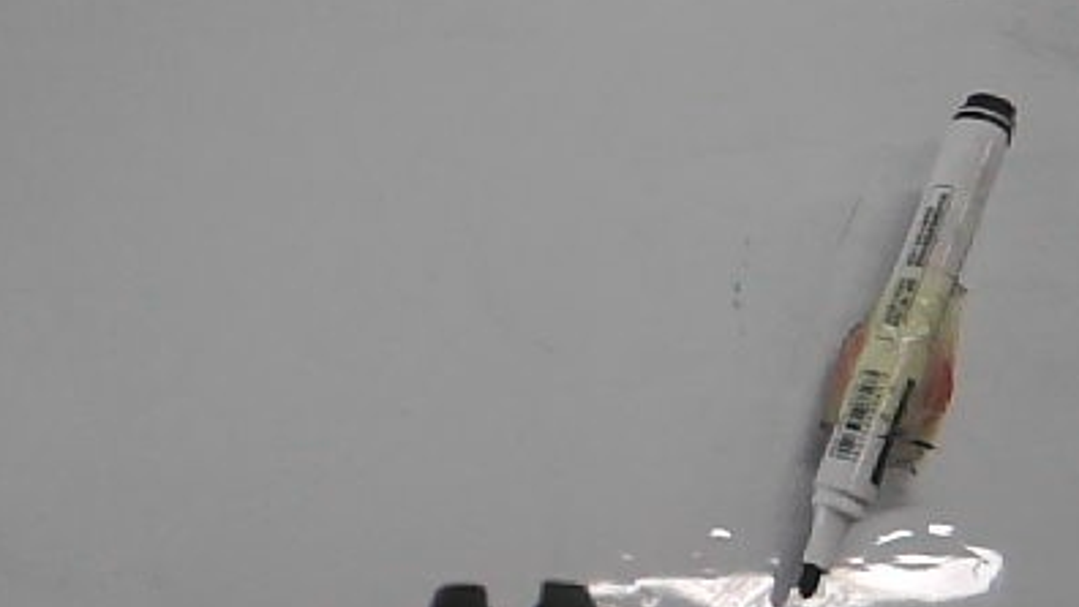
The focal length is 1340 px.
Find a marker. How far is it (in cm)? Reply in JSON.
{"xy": [905, 325], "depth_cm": 33.4}
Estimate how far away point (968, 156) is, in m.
0.349
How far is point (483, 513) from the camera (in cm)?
33.9
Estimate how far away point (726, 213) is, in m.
0.365
